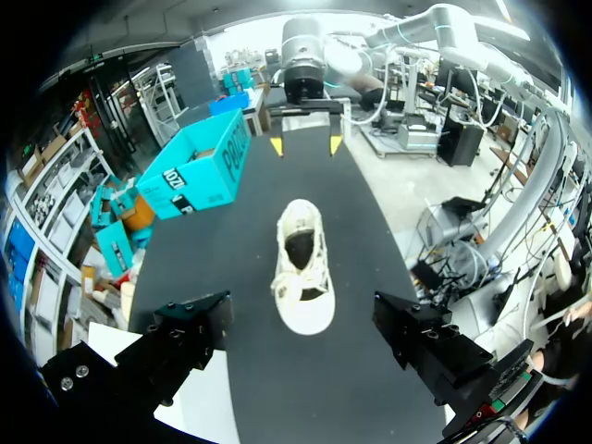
Q1. Please verify whether the lens is less than 1200 millimetres from the point at (435, 290).
A) Yes
B) No
A1. A)

Q2. Camera-to-point at (326, 363) range?
A) 261 millimetres
B) 527 millimetres
C) 184 millimetres
D) 371 millimetres
A2. A)

Q3. How far is the point at (441, 170) located from the point at (212, 231)?
A) 4384 millimetres
B) 2170 millimetres
A3. B)

Q4. Can you tell if the point at (317, 369) is closer to the camera than the point at (441, 170)?
A) Yes
B) No
A4. A)

